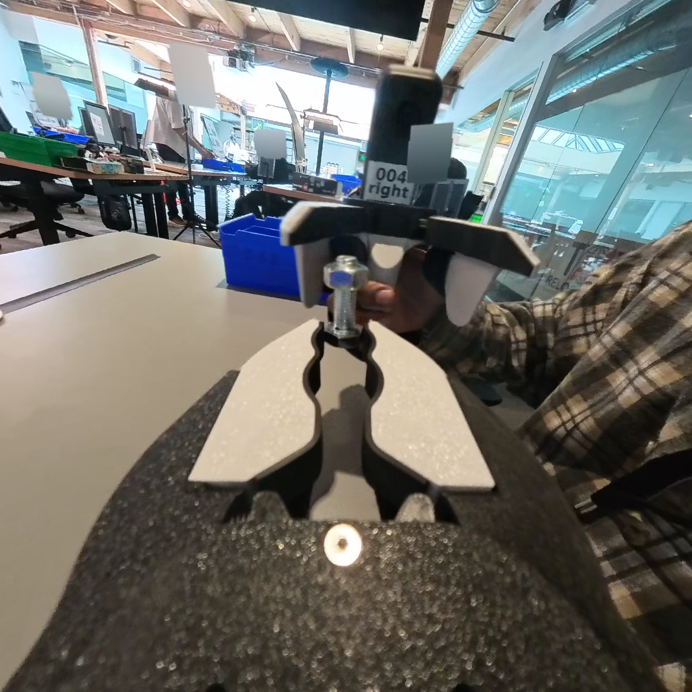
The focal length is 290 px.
camera proximity pixel 671,31 vs pixel 621,141:
pixel 671,31
pixel 592,498 depth (from camera):
0.23 m
pixel 385,447/pixel 110,126 farther from lens:
pixel 110,126
pixel 535,227 z-depth:
3.43 m
camera-to-pixel 156,83 distance:
2.30 m
pixel 621,141 to pixel 385,447 straight line:
3.93 m
